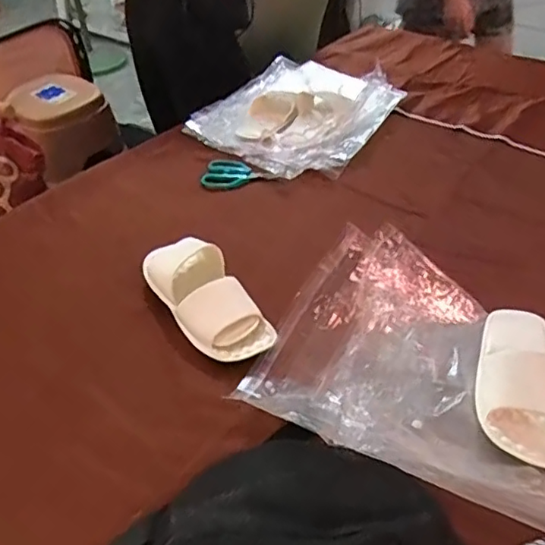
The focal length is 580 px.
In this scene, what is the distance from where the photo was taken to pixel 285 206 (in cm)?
98.7

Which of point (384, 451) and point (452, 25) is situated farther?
point (452, 25)

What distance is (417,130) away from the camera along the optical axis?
1190mm

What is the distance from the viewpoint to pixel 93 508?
1.958 ft

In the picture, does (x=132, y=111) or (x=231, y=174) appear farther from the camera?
(x=132, y=111)

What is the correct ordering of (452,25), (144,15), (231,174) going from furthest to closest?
(452,25)
(144,15)
(231,174)

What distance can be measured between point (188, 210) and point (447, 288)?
443mm

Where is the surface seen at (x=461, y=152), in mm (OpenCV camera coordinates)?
(361, -229, 1115)

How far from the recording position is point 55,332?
803mm

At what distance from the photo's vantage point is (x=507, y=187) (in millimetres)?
1030

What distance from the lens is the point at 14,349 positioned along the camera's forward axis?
2.536 ft

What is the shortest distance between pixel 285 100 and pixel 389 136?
22.8 centimetres

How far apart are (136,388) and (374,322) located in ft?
1.004

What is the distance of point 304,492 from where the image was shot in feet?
1.775

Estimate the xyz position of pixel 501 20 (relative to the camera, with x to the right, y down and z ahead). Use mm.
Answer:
(810, -893, 2060)

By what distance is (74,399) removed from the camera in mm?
711

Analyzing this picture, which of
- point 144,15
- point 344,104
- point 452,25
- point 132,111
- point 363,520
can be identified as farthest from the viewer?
point 132,111

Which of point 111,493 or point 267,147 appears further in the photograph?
point 267,147

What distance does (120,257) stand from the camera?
91.0 cm

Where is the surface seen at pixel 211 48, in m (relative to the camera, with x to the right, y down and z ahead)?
(-0.156, -0.573, 1.487)

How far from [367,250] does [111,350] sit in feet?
1.174

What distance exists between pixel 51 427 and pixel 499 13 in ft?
6.591

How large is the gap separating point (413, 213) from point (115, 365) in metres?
0.544
